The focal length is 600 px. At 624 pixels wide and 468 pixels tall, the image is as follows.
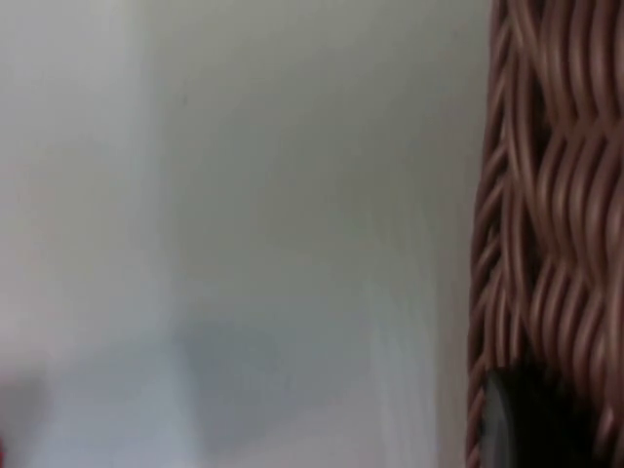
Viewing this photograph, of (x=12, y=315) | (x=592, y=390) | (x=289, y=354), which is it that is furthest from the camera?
(x=289, y=354)

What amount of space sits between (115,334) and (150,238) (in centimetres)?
2.5

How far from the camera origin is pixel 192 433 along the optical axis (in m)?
0.158

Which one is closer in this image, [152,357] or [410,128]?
[152,357]

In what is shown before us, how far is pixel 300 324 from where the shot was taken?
0.550ft

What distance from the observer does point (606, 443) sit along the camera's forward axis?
0.352 ft

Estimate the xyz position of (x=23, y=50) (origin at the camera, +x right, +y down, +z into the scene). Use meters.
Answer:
(-0.067, -0.044, 0.138)

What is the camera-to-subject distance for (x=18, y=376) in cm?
14.1

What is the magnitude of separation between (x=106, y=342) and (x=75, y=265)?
0.067 feet

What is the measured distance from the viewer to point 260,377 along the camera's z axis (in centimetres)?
16.4

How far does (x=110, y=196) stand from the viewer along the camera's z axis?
14.6cm

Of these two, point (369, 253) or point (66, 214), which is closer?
point (66, 214)

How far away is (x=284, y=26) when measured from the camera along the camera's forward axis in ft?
0.524

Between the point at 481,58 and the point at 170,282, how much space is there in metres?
0.114

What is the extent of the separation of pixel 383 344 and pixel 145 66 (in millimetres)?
101

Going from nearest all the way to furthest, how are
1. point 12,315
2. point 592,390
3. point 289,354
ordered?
point 592,390
point 12,315
point 289,354

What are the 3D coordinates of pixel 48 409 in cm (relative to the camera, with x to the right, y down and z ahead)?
(-6.4, 4.0, 14.4)

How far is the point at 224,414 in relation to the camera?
0.161 metres

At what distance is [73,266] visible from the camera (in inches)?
5.68

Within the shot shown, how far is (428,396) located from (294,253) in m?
0.064

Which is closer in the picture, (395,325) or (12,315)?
(12,315)

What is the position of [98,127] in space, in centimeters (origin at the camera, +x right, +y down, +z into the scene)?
(-5.2, -2.8, 14.4)

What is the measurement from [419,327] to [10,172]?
11.9cm
